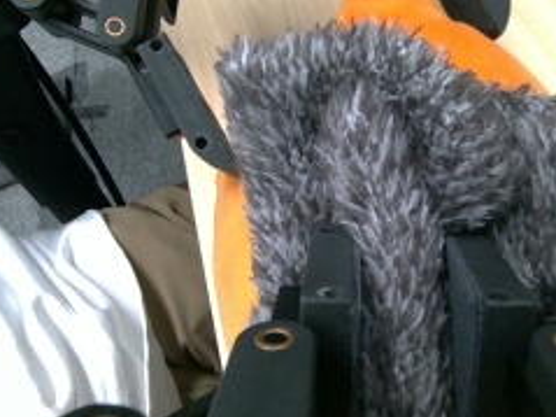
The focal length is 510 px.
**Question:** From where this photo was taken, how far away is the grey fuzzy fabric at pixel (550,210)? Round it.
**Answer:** 3 inches

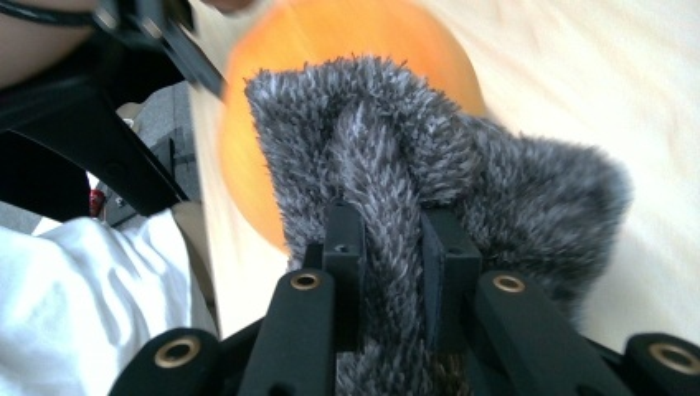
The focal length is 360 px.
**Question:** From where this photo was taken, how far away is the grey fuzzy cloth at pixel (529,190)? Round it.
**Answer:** 4 inches

